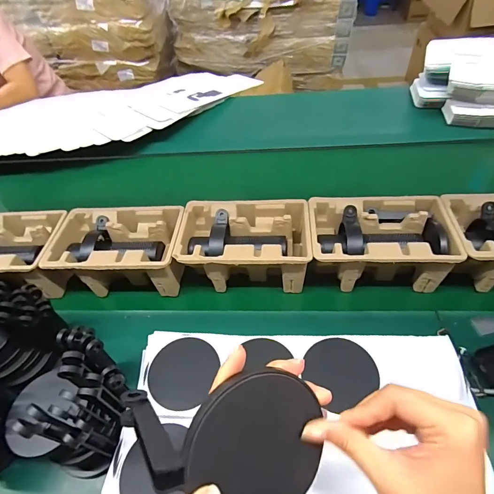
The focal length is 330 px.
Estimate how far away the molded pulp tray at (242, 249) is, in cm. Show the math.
Endpoints: (174, 246), (311, 246)
True size ~ 24.9 cm
Size in the image = 311 - 174 = 137 px
Depth = focal length * true size / size in the image = 330 * 24.9 / 137 = 60.0 cm
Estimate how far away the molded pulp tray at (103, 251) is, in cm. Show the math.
Endpoints: (38, 267), (184, 267)
True size ~ 27.3 cm
Size in the image = 184 - 38 = 146 px
Depth = focal length * true size / size in the image = 330 * 27.3 / 146 = 61.7 cm
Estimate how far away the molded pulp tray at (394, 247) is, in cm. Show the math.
Endpoints: (311, 246), (462, 243)
True size ~ 26.3 cm
Size in the image = sqrt((462 - 311)**2 + (246 - 243)**2) = 151 px
Depth = focal length * true size / size in the image = 330 * 26.3 / 151 = 57.5 cm
